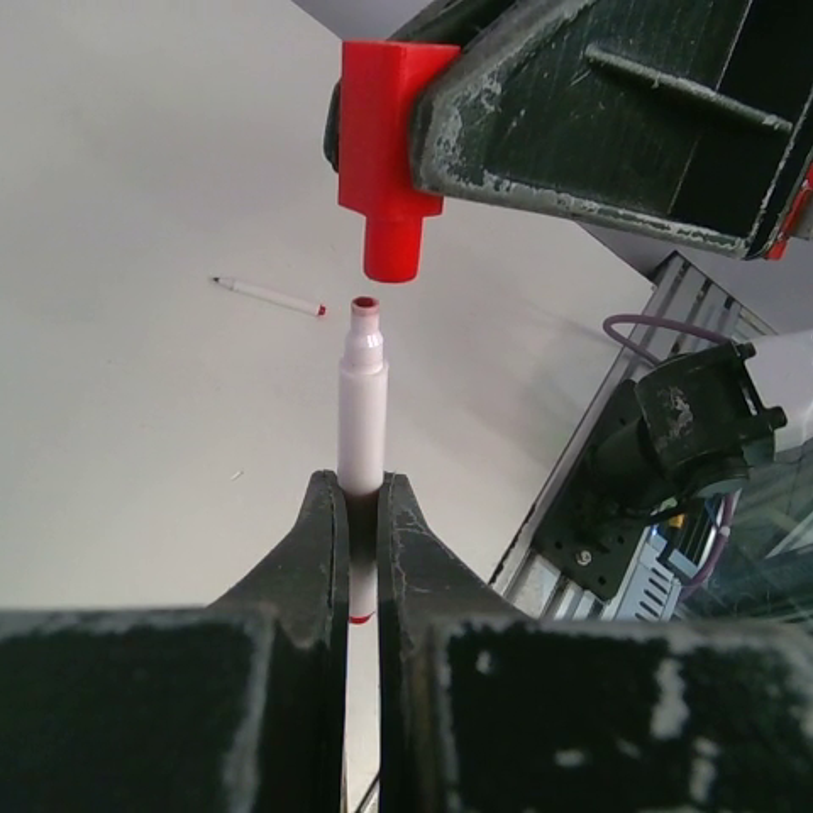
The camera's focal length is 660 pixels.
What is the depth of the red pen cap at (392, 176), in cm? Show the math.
Actual size: about 3.3 cm
Endpoints: (385, 282), (401, 42)
Size in the image = sqrt((401 - 385)^2 + (282 - 42)^2) = 241 px
Distance from the camera = focal length * actual size / size in the image = 660 * 3.3 / 241 = 9.0 cm
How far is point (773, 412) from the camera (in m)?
0.39
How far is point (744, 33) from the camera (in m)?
0.12
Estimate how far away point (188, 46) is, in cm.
60.5
